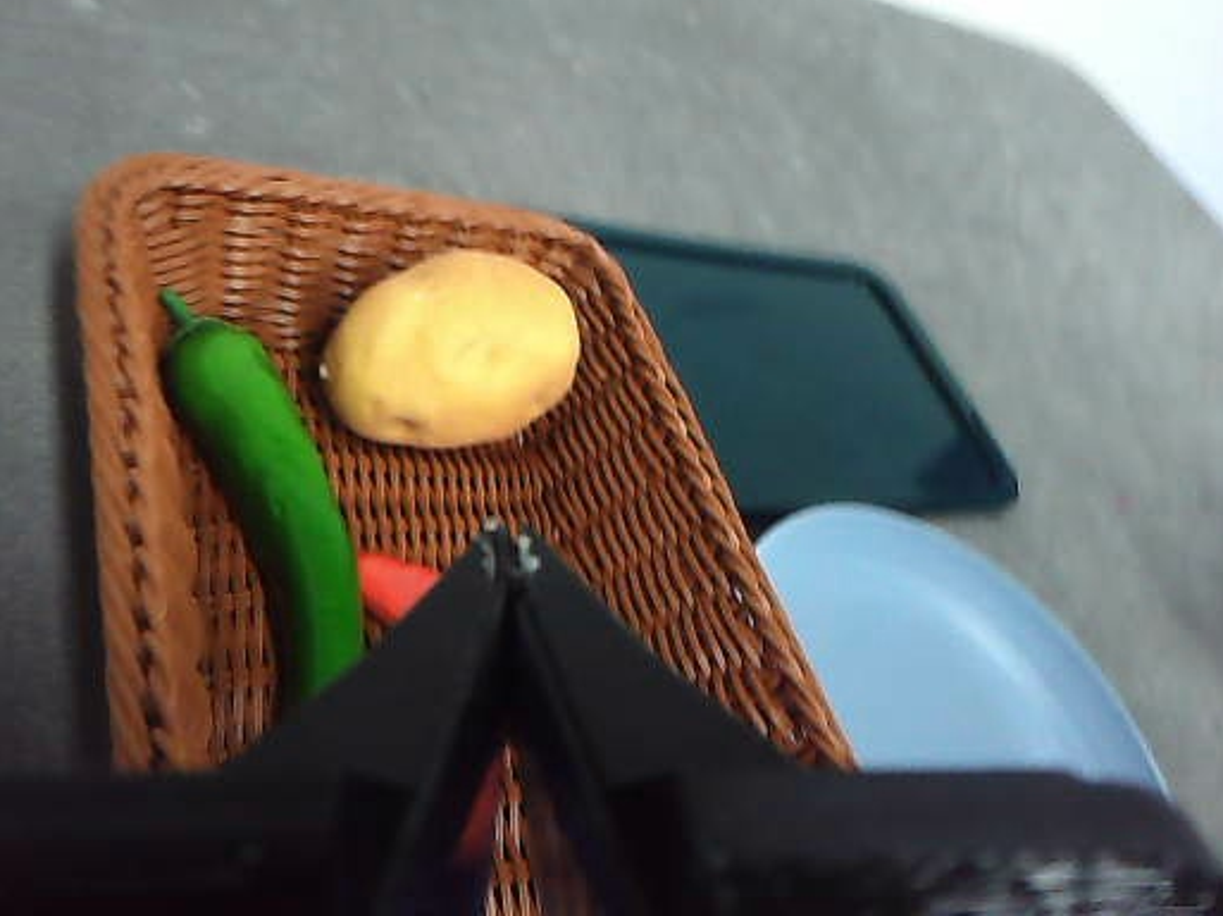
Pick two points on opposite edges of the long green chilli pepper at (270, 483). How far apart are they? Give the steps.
Real size ≈ 3.0 cm
Edges: (227, 499), (323, 464)
Size in the image = √((323 − 227)² + (499 − 464)²) = 102 px
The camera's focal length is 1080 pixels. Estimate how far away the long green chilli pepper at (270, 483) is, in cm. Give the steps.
Distance = focal length × real size / size in the image = 1080 × 3.0 / 102 = 31.8 cm
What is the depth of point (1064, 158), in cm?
90.4
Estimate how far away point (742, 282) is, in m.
0.56
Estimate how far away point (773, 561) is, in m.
0.41
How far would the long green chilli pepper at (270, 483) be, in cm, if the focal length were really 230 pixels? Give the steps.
Distance = focal length × real size / size in the image = 230 × 3.0 / 102 = 6.8 cm
